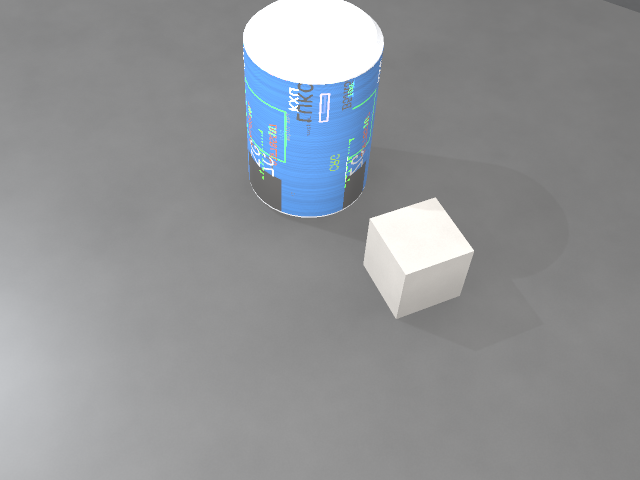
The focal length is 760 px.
In this picture, how far from the camera is the block at pixel <416, 257>? Give it in centimetres.
39.2 cm.
is pixel <366, 6> closer than 40 cm to the camera
Yes or no?
No.
Estimate the distance from the camera to the can at pixel <310, 103>. Give it in centimetres.
38.5 cm.
Where along the depth axis is pixel <273, 28>, counting from the camera? Give it in centimetres.
39.5 cm.
Say which is more distant from the camera: pixel <331, 28> or pixel <221, 50>.
Pixel <221, 50>.
distance from camera to pixel <434, 255>? Give it in centimetres.
39.3 cm.
Could you estimate how far pixel <6, 395> is from the camera? Give it in centimetres.
37.8 cm.
